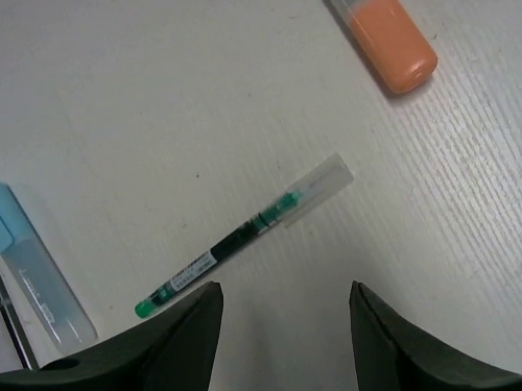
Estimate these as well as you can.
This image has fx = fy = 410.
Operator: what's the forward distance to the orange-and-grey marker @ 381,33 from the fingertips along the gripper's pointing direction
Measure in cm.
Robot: The orange-and-grey marker @ 381,33: 10.5 centimeters.
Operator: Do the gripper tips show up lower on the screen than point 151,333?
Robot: No.
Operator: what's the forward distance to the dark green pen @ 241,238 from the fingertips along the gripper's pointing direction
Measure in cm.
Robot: The dark green pen @ 241,238: 5.6 centimeters.
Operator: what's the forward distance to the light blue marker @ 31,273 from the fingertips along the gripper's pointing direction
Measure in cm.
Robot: The light blue marker @ 31,273: 6.0 centimeters.
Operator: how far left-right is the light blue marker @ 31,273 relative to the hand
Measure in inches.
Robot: It comes to 6.2 inches left.
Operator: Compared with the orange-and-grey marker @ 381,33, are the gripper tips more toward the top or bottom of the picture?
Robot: The gripper tips are closer to the bottom edge than the orange-and-grey marker @ 381,33.
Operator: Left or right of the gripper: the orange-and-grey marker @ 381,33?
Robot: Looks like right.
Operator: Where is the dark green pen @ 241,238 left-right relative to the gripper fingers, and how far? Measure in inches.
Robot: Should be 1.0 inches left.
